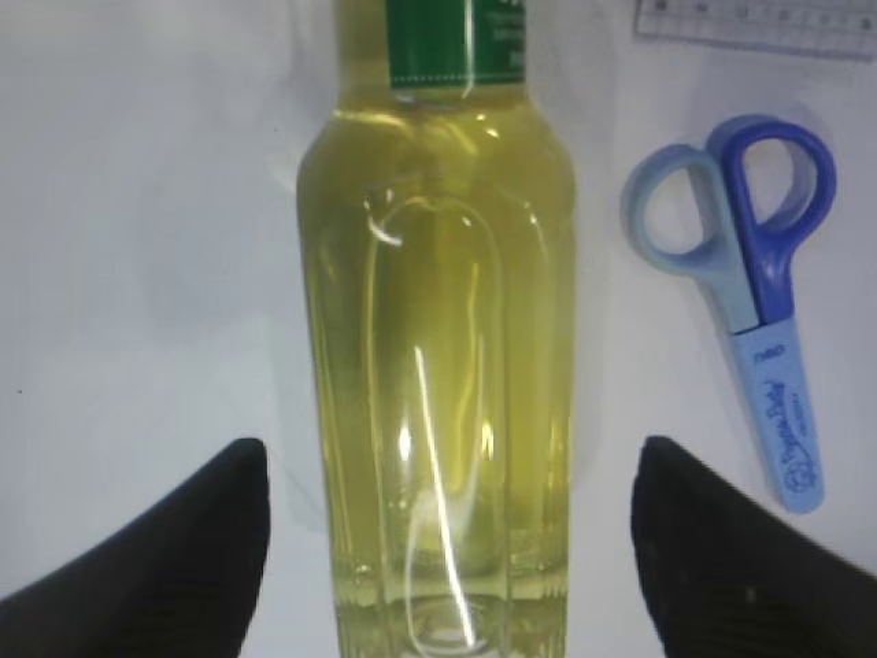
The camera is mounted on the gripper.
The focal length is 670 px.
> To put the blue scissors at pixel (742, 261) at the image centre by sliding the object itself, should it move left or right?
left
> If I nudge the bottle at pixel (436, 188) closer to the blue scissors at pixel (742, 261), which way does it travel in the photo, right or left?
right
